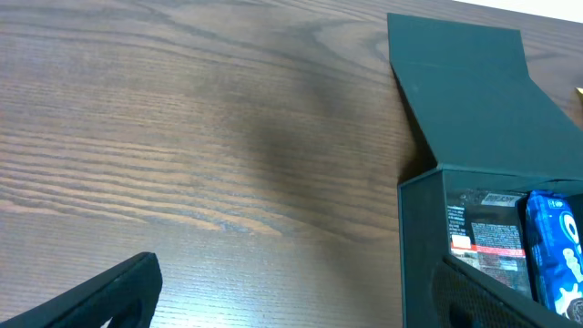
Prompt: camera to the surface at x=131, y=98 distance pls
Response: ~0.327 m

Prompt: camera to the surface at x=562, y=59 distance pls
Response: ~0.424 m

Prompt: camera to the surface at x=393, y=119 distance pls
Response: ~0.362 m

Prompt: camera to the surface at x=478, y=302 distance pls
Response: ~0.072 m

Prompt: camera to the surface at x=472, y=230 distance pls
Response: ~0.317 m

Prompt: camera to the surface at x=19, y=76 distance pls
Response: ~0.319 m

